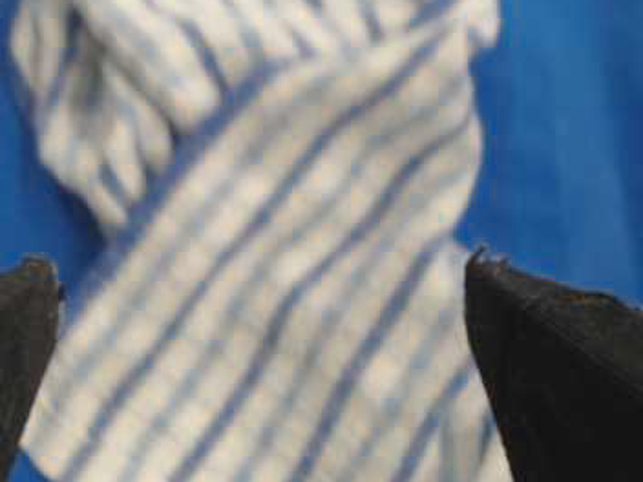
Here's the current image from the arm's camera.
Q: Tell me the distance between the towel located at (x=282, y=364) and the spot at (x=435, y=252). Measure in mm. Tell me briefly.
A: Somewhere around 56 millimetres.
Q: Roughly how far is the spot at (x=421, y=108) from the spot at (x=340, y=232) in the actual scene, in mm? Tell me briefly.
A: About 44 millimetres.
Q: Where along the depth axis is the towel located at (x=282, y=364), counting from the camera, in mm? Answer in a sentence.
A: The camera is 331 millimetres from the towel located at (x=282, y=364).
Q: Give me the depth of the spot at (x=548, y=68). Measure in mm. Tell me briefly.
A: Looks like 370 millimetres.
Q: Quick one: depth of the spot at (x=225, y=8), in mm? Tell me briefly.
A: 352 millimetres.
Q: distance between the spot at (x=28, y=8) and the spot at (x=31, y=156), in mm? Tell me briefly.
A: Roughly 48 millimetres in a straight line.
Q: depth of the spot at (x=31, y=156)
Measure in mm. Tell me briefly.
A: Roughly 359 millimetres.
